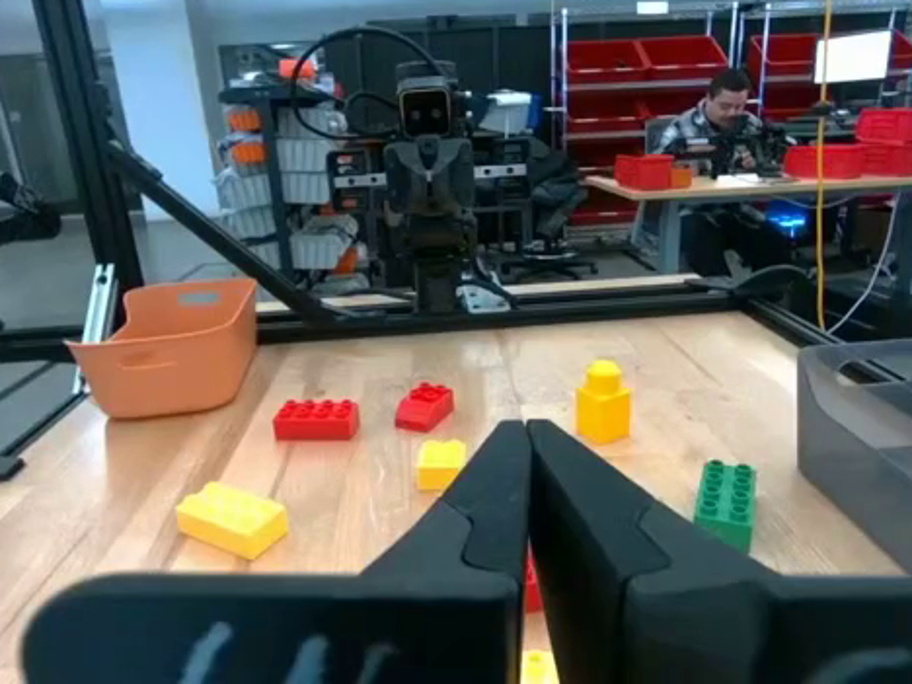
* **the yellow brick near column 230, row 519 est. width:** 3.6 centimeters
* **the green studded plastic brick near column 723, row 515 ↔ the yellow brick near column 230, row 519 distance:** 29.0 centimeters
